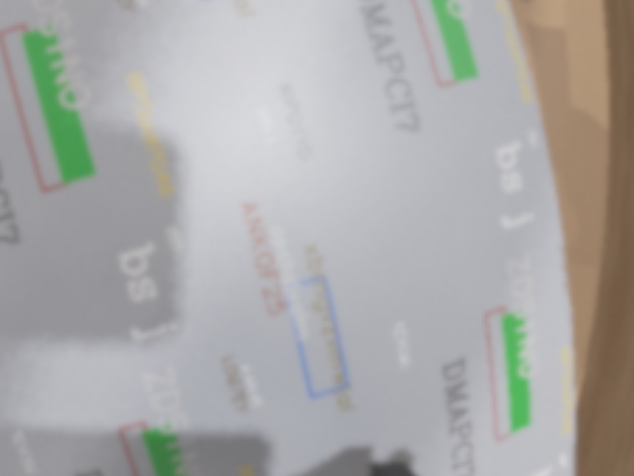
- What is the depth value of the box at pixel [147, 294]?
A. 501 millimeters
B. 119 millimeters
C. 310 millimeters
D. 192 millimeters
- B. 119 millimeters
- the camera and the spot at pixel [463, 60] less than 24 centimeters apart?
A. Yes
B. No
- A. Yes
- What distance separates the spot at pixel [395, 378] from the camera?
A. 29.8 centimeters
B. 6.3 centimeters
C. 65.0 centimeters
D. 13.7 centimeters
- D. 13.7 centimeters
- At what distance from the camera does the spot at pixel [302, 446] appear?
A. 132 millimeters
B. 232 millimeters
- A. 132 millimeters
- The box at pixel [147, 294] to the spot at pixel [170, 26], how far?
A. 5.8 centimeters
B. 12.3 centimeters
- A. 5.8 centimeters
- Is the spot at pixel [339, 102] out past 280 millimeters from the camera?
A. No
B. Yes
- A. No
